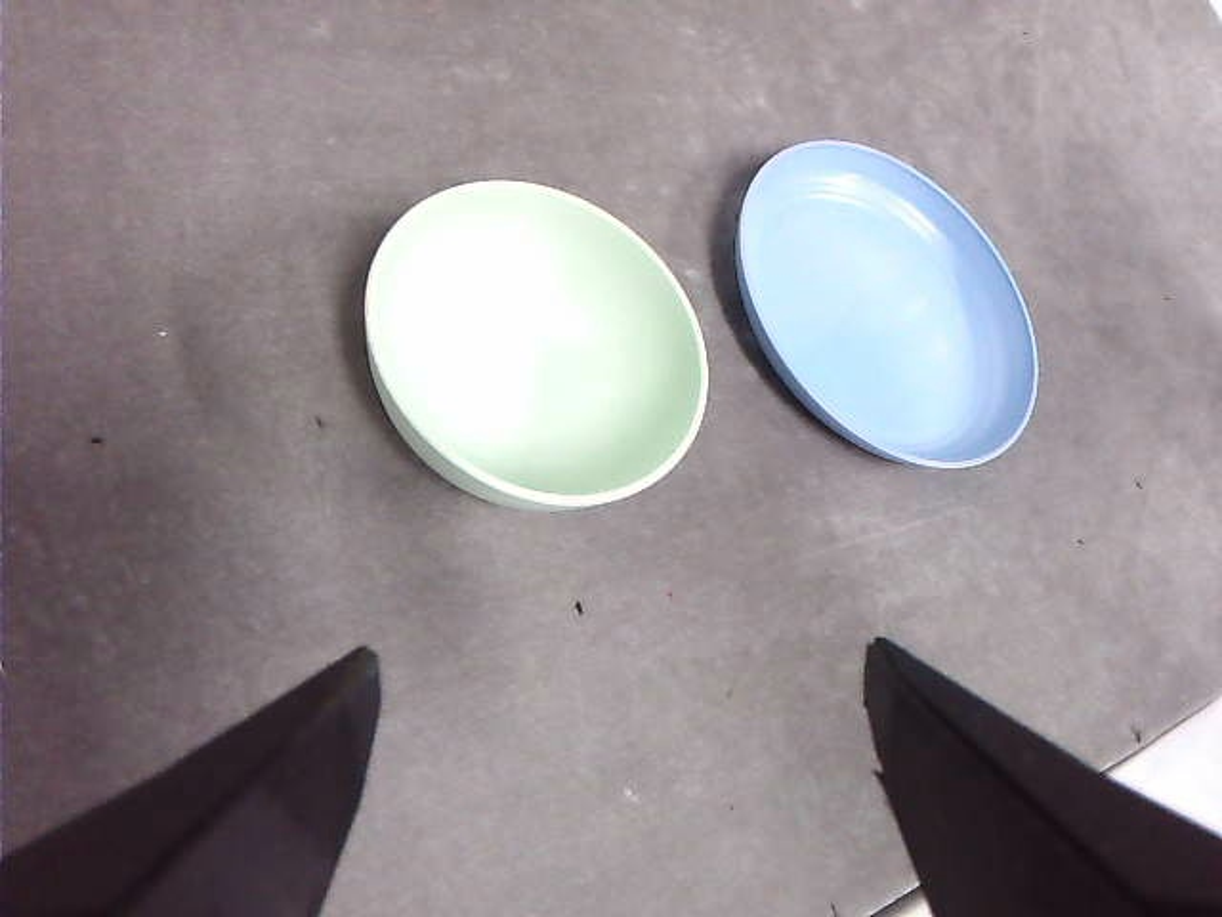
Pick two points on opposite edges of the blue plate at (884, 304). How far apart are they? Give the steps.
Actual span ≈ 19.8 cm
Edge pixels: (769, 163), (999, 451)
Span in pixels = √((999 − 769)² + (451 − 163)²) = 369 px
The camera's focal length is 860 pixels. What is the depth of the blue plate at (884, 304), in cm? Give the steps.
Distance = focal length × actual span ÷ span in pixels = 860 × 19.8 ÷ 369 = 46.1 cm
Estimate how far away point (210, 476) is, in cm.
30.8
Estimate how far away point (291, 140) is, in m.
0.37
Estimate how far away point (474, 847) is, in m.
0.30
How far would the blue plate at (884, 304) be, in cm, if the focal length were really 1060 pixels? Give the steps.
Distance = focal length × actual span ÷ span in pixels = 1060 × 19.8 ÷ 369 = 56.9 cm
